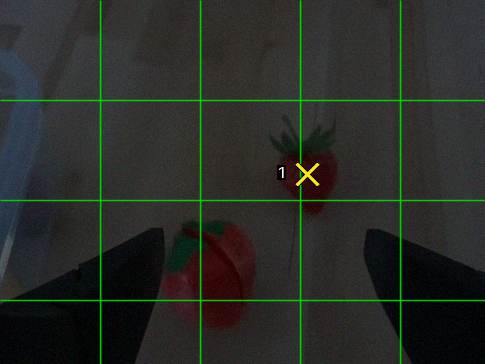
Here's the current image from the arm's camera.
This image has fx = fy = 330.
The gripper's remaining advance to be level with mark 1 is 6cm.
